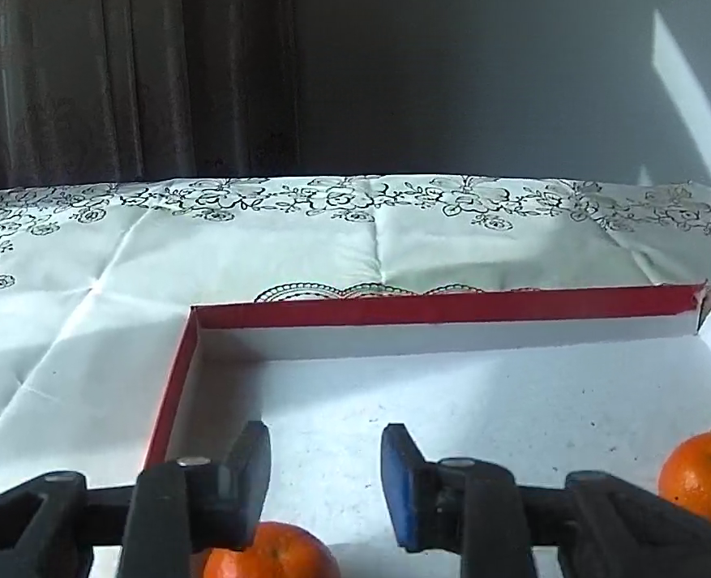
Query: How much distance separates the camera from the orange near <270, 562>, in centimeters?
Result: approximately 17.4 centimeters
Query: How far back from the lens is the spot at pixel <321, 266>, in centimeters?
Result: approximately 42.8 centimeters
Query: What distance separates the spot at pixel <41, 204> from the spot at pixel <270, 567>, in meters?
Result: approximately 0.506 meters
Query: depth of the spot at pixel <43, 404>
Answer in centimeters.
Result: approximately 28.3 centimeters
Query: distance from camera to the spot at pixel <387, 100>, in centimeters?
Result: approximately 120.1 centimeters
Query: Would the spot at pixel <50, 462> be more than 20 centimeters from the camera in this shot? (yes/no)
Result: yes
